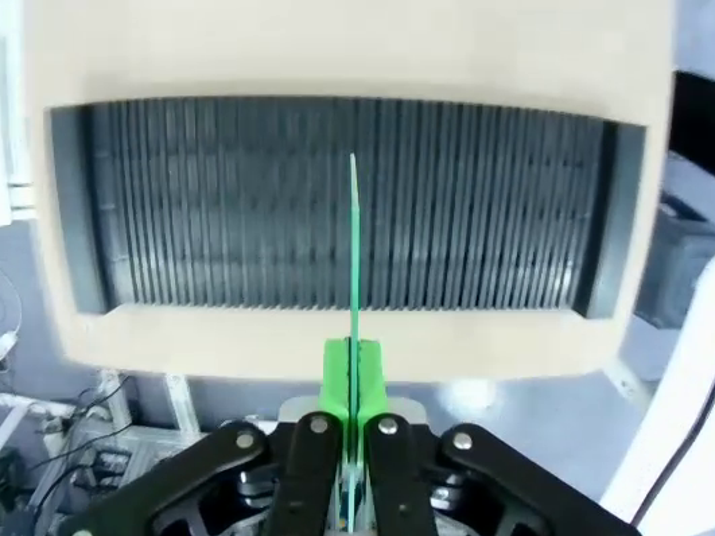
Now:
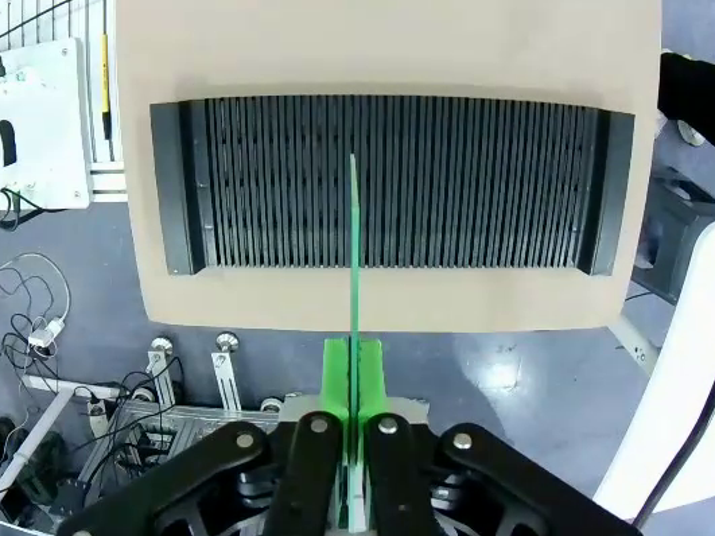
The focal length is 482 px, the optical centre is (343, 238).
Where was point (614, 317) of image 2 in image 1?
[610, 358]
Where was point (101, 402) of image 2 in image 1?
[57, 418]
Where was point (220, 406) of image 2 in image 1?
[176, 427]
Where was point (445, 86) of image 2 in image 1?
[414, 86]
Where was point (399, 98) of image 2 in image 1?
[354, 100]
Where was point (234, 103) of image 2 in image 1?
[149, 106]
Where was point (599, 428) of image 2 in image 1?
[575, 447]
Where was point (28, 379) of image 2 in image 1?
out of view
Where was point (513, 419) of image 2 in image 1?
hidden
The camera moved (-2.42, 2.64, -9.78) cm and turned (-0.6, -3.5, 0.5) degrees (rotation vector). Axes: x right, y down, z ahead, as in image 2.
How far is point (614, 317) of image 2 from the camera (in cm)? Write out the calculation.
In image 1: (610, 358)
Lens distortion: too large to triangulate
Depth by eye ~ 55.2 cm
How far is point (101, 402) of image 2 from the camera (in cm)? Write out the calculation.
In image 1: (57, 418)
Lens distortion: too large to triangulate
Depth by eye ~ 166.1 cm
